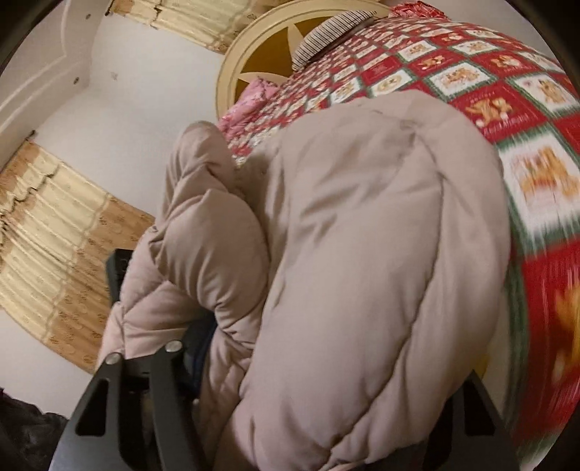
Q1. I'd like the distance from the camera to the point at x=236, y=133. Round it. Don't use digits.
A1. one hundred thirty-five centimetres

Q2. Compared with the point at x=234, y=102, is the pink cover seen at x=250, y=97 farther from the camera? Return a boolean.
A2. false

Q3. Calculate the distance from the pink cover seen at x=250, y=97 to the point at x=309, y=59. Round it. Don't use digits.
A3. forty-five centimetres

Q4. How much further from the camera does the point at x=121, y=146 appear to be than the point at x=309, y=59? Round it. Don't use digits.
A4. sixty-one centimetres

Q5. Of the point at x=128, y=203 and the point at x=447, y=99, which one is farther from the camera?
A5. the point at x=128, y=203

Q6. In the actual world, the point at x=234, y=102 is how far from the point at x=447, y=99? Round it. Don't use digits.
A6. one hundred ninety centimetres

